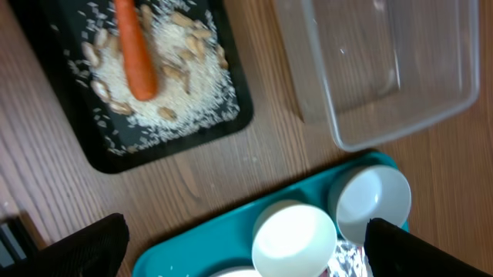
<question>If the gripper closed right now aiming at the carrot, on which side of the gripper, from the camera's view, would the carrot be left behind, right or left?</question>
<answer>Left.</answer>
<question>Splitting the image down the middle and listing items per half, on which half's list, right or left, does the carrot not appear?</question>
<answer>Right.</answer>
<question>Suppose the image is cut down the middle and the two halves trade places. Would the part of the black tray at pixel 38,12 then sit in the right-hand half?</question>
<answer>Yes.</answer>
